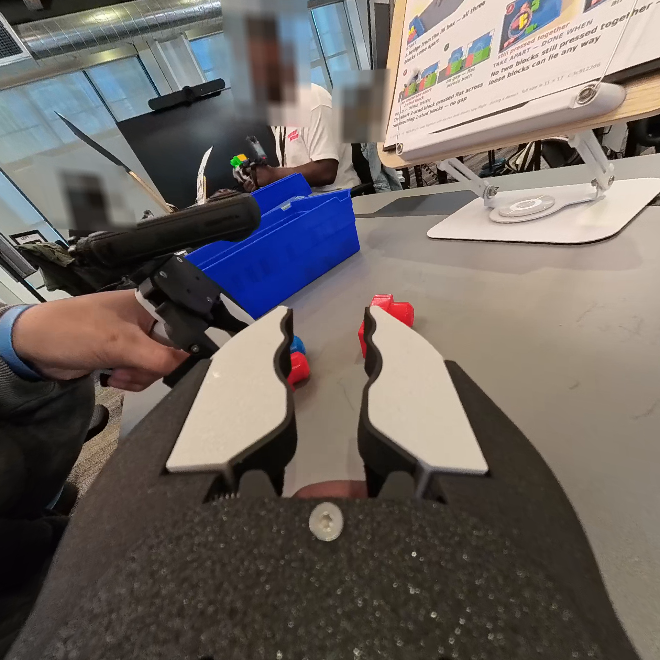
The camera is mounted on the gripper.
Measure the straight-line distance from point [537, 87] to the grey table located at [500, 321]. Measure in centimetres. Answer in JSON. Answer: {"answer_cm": 20.5}
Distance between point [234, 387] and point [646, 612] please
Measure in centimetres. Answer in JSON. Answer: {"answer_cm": 16.6}
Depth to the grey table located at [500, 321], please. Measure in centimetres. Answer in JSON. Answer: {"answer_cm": 23.9}
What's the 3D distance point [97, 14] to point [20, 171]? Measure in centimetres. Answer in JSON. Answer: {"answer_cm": 204.8}
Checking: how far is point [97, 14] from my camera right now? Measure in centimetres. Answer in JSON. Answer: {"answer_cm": 295.3}
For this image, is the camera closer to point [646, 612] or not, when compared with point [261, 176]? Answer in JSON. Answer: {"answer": true}
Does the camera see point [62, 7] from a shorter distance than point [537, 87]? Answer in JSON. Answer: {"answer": false}
